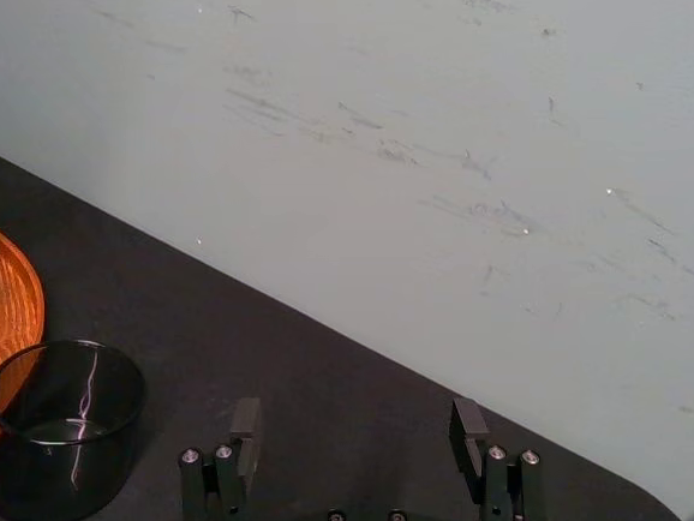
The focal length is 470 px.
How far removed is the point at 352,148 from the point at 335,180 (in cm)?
3.1

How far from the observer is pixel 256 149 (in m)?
0.415

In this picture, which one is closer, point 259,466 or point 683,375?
point 259,466

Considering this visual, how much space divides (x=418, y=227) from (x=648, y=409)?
24.6 cm

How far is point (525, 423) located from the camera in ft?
1.397

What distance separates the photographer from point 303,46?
14.78 inches

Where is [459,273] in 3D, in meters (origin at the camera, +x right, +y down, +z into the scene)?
(0.094, 0.011, 0.400)

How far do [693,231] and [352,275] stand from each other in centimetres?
26.1

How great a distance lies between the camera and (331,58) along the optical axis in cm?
37.2

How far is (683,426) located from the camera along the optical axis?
1.278 feet

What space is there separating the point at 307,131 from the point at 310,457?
25.4 cm

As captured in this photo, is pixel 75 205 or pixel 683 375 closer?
pixel 683 375

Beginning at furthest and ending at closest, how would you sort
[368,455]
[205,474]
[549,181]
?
[549,181] > [368,455] > [205,474]

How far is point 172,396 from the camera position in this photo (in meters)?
0.304

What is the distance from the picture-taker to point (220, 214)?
446mm

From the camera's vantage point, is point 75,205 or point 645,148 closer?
point 645,148

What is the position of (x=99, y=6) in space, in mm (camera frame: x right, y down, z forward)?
(-218, -223, 413)

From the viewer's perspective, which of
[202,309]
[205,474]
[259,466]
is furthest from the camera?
[202,309]

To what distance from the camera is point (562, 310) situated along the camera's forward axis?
386 mm

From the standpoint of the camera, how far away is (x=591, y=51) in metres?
0.322

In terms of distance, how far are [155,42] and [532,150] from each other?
32.7 cm

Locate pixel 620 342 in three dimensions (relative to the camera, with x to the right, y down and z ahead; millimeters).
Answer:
(221, 67, 381)

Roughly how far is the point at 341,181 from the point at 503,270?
153 mm
